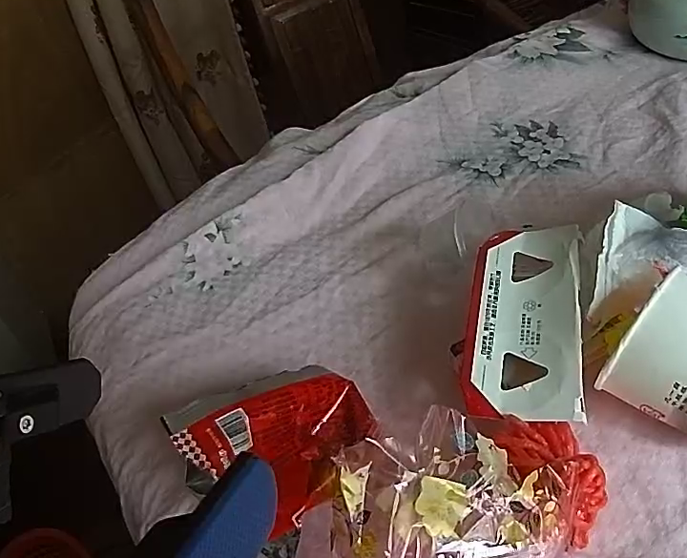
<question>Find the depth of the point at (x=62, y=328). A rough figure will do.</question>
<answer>182 cm.</answer>
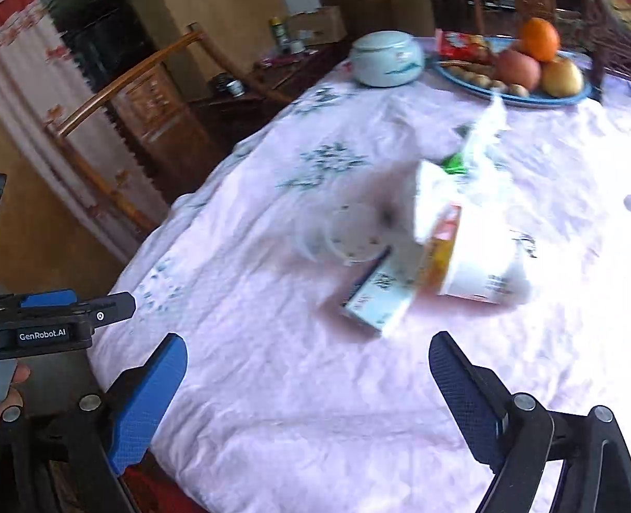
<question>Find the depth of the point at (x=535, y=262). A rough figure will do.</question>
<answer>20 cm.</answer>
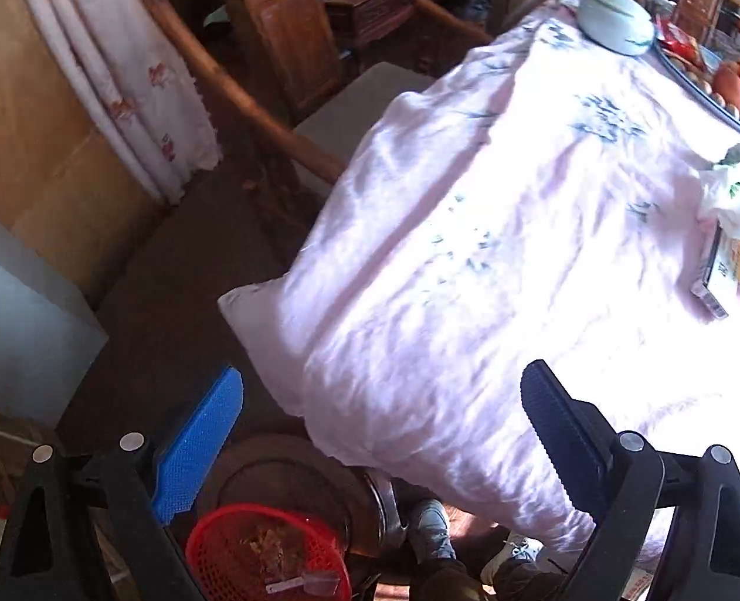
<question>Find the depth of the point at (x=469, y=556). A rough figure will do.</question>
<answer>74 cm.</answer>
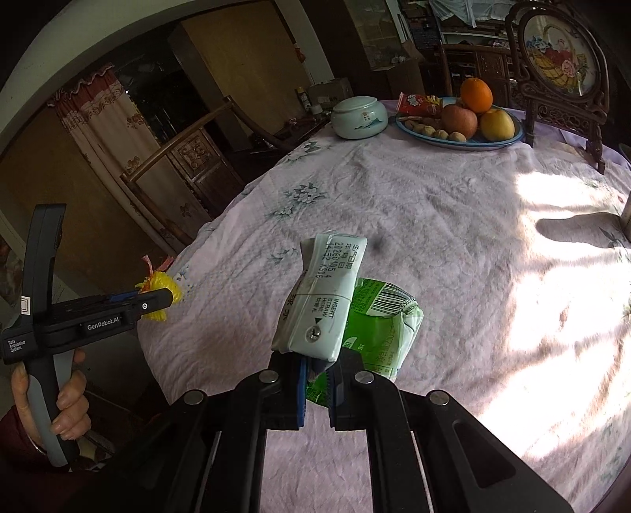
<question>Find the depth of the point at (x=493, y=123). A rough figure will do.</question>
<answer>31 cm.</answer>
